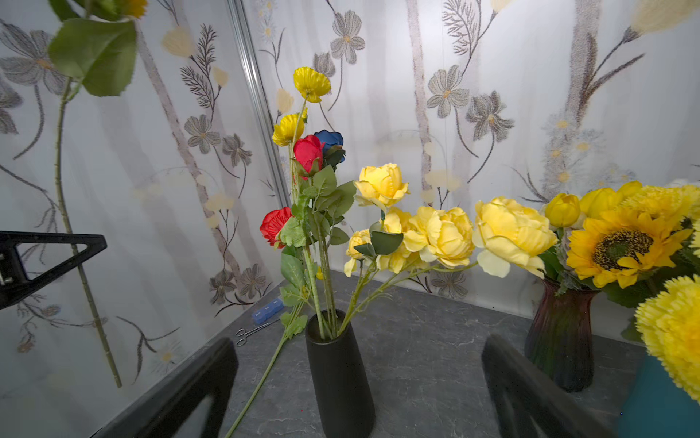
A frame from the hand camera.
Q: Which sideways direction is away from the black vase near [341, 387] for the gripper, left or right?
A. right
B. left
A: A
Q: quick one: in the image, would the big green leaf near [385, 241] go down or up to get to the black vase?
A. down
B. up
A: A
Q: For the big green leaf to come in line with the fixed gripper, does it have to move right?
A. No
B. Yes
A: A
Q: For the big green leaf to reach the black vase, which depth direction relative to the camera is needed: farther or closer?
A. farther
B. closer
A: A
